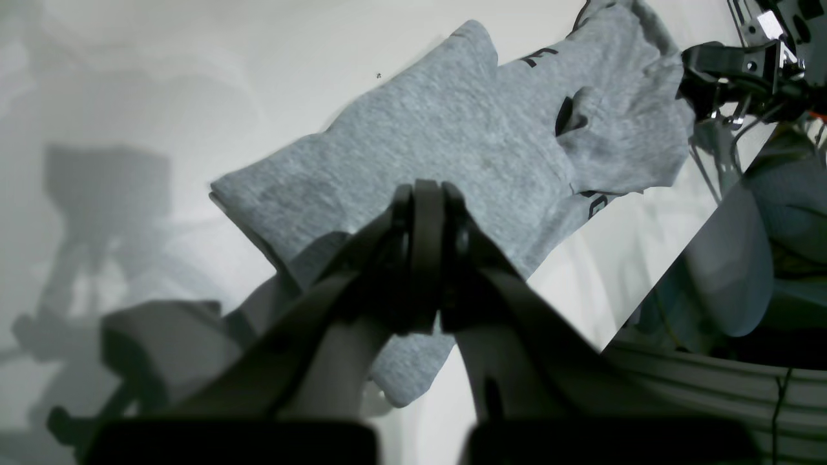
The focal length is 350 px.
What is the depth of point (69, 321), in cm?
15.9
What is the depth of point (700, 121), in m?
0.48
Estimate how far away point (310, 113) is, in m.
0.23
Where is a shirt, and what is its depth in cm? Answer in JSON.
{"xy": [452, 130], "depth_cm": 26.6}
